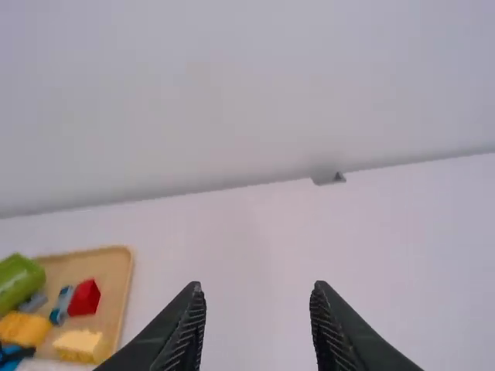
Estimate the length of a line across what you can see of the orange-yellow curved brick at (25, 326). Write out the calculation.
Real size ≈ 3.4 cm
Edge pixels: (22, 345), (27, 314)
Size in the image = √((27 - 22)² + (345 - 314)²) = 31 px
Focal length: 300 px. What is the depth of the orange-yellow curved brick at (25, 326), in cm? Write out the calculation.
Depth = focal length × real size / size in the image = 300 × 3.4 / 31 = 32.9 cm
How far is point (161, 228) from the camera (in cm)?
50.6
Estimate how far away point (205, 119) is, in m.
0.533
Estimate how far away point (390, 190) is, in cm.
56.3
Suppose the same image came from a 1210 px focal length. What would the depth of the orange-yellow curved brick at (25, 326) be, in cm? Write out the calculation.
Depth = focal length × real size / size in the image = 1210 × 3.4 / 31 = 132.7 cm
